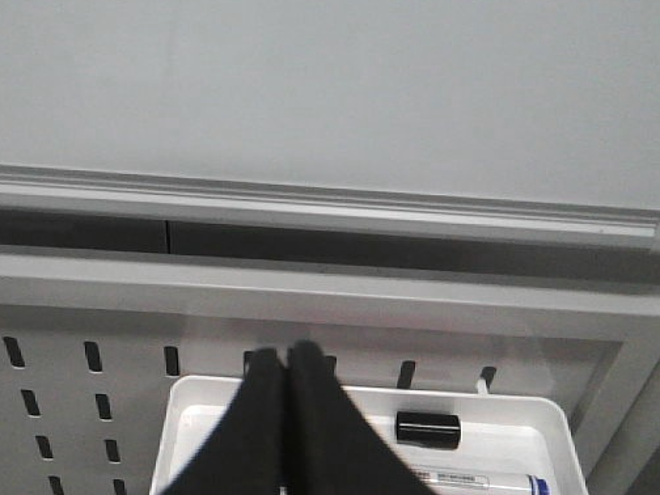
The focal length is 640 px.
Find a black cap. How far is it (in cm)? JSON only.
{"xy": [428, 427], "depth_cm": 33.0}
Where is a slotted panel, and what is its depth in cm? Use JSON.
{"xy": [63, 417], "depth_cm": 37.5}
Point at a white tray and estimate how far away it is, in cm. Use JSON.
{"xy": [546, 422], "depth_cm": 33.0}
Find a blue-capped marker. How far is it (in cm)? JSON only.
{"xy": [481, 486], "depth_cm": 30.5}
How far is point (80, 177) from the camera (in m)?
0.26
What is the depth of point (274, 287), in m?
0.28
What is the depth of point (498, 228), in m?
0.25
